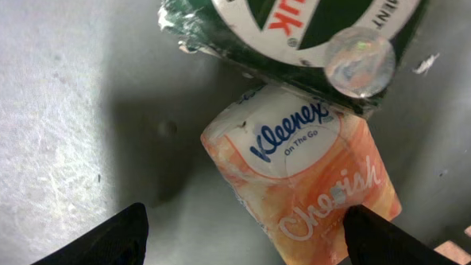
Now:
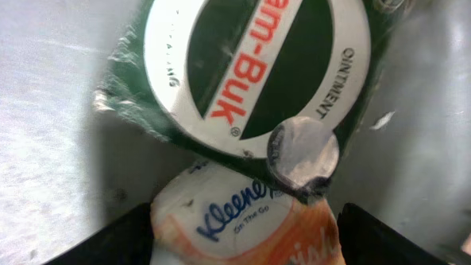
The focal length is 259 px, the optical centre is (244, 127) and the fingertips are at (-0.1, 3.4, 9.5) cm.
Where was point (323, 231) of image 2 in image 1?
[368, 160]
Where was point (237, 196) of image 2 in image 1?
[287, 119]
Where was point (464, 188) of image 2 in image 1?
out of view
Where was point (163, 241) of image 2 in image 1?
[219, 159]
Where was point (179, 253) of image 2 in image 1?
[235, 170]
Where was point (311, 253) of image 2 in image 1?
[357, 180]
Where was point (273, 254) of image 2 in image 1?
[321, 177]
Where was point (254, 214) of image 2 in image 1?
[303, 138]
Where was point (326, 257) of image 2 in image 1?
[371, 186]
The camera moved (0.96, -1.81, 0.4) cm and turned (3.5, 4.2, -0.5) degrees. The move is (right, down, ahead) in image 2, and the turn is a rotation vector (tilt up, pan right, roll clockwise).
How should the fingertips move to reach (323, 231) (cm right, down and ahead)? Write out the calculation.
In image 1: (368, 160)
Lens distortion: small
Corrected for the turn = (368, 160) rotated by (-3.5, -4.2, 0.5) degrees = (346, 176)
Disparity in y = 176 − 231 = -55 px
Pixels from centre = 176 − 127 = 49 px
Depth = (focal length × move down − pixels from centre × move ahead) ÷ disparity = (259 × (-1.81) − 49 × 0.4) ÷ (-55) = (-468.79 − 19.6) ÷ (-55) = -488.39 ÷ (-55) = 8.9 cm
Right of the camera = (x − centre x) × depth ÷ focal length = (323 − 244) × 8.9 ÷ 259 = 2.7 cm
Down from the camera = (y − centre y) × depth ÷ focal length = (231 − 127) × 8.9 ÷ 259 = 3.6 cm
From the fingertips = (right, down, depth) − fingertips = (2.7, 3.6, 8.9) − (-0.1, 3.4, 9.5) = (2.8, 0.2, -0.6) cm
Would closing now pinch that exact spot? maybe
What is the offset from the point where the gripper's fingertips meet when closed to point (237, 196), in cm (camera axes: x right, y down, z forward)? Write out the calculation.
In image 1: (287, 119)
Lens distortion: small
Corrected for the turn = (287, 119) rotated by (-3.5, -4.2, 0.5) degrees = (268, 135)
Disparity in y = 135 − 196 = -61 px
Pixels from centre = 135 − 127 = 8 px
Depth = (focal length × move down − pixels from centre × move ahead) ÷ disparity = (259 × (-1.81) − 8 × 0.4) ÷ (-61) = (-468.79 − 3.2) ÷ (-61) = -471.99 ÷ (-61) = 7.7 cm
Right of the camera = (x − centre x) × depth ÷ focal length = (237 − 244) × 7.7 ÷ 259 = -0.2 cm
Down from the camera = (y − centre y) × depth ÷ focal length = (196 − 127) × 7.7 ÷ 259 = 2.1 cm
From the fingertips = (right, down, depth) − fingertips = (-0.2, 2.1, 7.7) − (-0.1, 3.4, 9.5) = (-0.1, -1.3, -1.8) cm
Would closing now pinch that exact spot? no
